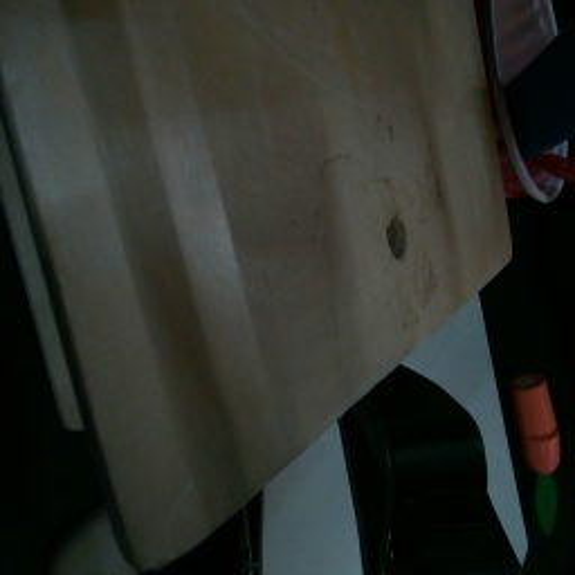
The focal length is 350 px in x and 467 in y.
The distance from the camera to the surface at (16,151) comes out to 45 millimeters.
